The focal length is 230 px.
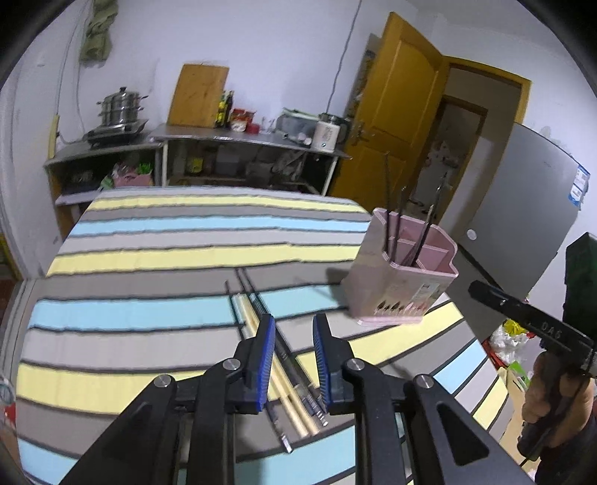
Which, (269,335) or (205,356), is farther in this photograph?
(205,356)

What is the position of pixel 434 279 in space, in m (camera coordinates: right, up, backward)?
(0.194, -0.026, -0.278)

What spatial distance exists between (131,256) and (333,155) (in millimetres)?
1265

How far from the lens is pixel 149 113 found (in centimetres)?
102.2

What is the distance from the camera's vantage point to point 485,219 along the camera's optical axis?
82.5 cm

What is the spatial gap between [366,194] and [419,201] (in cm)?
225.3

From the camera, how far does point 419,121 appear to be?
1.43 meters

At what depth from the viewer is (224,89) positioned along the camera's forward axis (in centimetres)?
112.9

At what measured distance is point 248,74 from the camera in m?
1.12

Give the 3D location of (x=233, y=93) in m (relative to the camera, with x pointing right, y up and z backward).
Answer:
(-0.409, 1.105, -1.177)

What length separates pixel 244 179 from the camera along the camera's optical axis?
1449mm

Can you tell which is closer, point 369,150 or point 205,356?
point 205,356

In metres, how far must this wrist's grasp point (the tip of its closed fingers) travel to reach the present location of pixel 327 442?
0.16

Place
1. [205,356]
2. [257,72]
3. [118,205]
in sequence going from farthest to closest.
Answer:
[257,72] → [118,205] → [205,356]

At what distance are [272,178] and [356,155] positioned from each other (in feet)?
2.00

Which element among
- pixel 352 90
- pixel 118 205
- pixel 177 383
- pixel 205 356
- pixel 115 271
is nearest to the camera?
pixel 177 383

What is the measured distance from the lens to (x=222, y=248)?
1.199 feet

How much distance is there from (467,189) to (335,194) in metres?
2.00

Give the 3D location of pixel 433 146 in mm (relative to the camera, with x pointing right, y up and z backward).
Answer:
(2168, 1800, -2797)

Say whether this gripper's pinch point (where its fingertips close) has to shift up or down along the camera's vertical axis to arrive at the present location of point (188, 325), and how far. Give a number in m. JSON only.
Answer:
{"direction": "down", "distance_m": 0.042}

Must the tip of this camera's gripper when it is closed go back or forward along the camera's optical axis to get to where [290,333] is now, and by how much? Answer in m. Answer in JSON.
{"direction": "forward", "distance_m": 0.145}

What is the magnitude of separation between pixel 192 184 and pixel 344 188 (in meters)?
1.09

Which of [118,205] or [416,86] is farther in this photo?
[416,86]

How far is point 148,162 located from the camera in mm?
933

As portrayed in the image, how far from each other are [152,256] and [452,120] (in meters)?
3.96

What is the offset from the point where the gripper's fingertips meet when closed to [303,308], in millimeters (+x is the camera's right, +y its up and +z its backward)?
(11, -31, -182)

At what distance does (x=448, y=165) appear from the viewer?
3.14m
